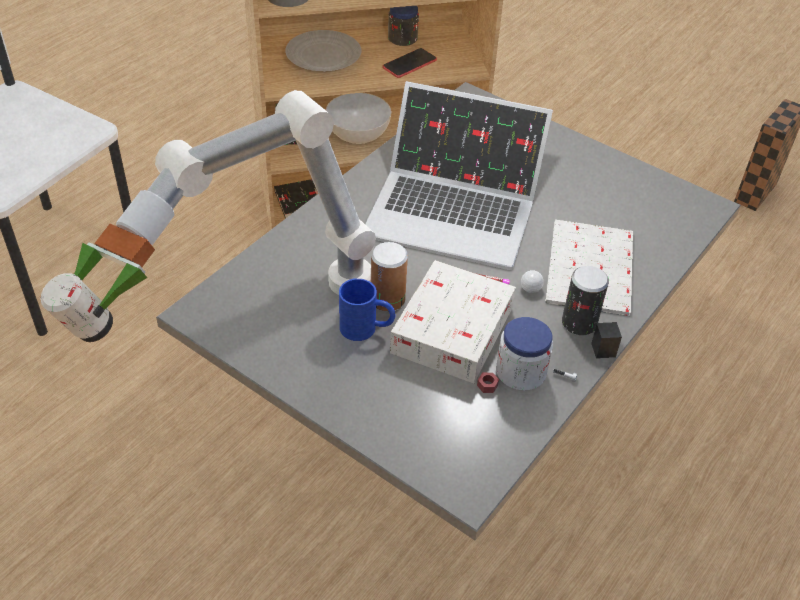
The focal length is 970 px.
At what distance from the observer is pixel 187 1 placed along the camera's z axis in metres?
3.95

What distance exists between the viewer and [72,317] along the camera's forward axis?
139.8 cm

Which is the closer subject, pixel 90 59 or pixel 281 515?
pixel 281 515

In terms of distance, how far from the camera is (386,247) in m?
1.74

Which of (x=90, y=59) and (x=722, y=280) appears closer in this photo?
(x=722, y=280)

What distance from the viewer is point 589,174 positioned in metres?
2.10

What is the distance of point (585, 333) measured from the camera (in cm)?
176.7

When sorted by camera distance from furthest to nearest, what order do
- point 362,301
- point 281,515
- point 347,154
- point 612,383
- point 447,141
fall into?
1. point 347,154
2. point 612,383
3. point 281,515
4. point 447,141
5. point 362,301

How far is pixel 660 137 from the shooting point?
3418 mm

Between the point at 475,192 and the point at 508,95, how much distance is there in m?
1.64

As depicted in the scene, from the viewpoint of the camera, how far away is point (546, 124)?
197.3 centimetres

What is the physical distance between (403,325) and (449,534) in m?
0.80

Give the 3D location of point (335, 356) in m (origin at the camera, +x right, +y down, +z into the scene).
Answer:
(-0.115, 0.101, 1.721)

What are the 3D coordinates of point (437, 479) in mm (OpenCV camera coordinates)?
(60, 288, 1550)

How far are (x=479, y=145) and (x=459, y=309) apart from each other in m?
0.45

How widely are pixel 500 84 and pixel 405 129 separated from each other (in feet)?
5.50

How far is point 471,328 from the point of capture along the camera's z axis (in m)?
1.70
